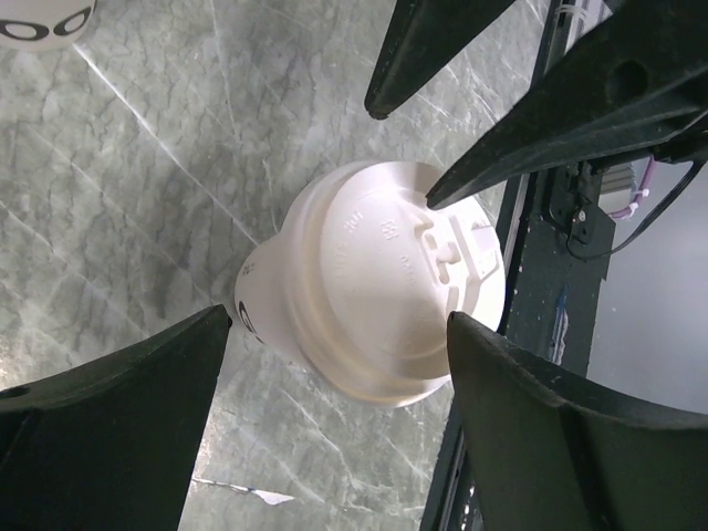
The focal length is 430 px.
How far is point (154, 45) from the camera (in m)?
0.229
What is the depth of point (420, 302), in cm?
14.8
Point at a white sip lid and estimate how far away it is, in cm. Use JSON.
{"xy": [396, 264], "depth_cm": 14.7}
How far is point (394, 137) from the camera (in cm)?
30.9
